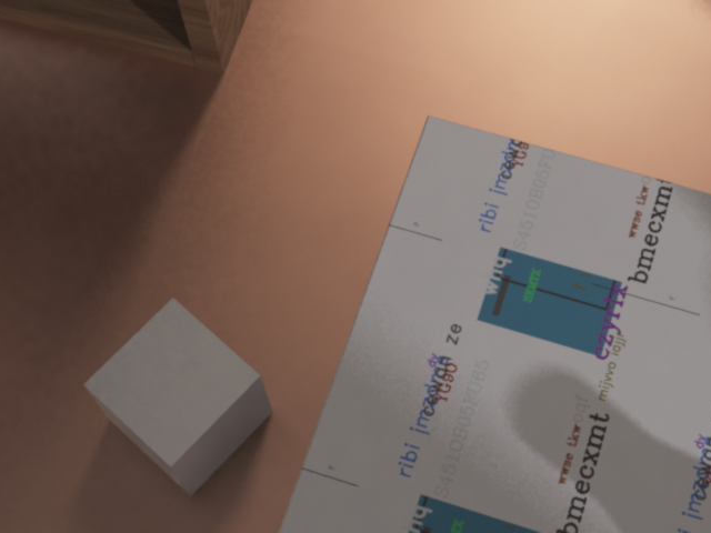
How much distance separates the camera from the spot at (281, 265) (centimeters)? Digits only. 59.9
Which is farther from the spot the photo was taken from, the spot at (363, 11) or the spot at (476, 448)? spot at (363, 11)
between the spot at (688, 314) and the spot at (19, 260) which is further from camera spot at (19, 260)
depth of the block at (181, 395)
(Unit: centimeters) Digits only. 52.8
Estimate the camera's range to the spot at (464, 414). (Unit: centimeters) Digits only. 51.4
Depth estimate for the spot at (459, 163), please. (Unit: centimeters) Digits only. 55.4
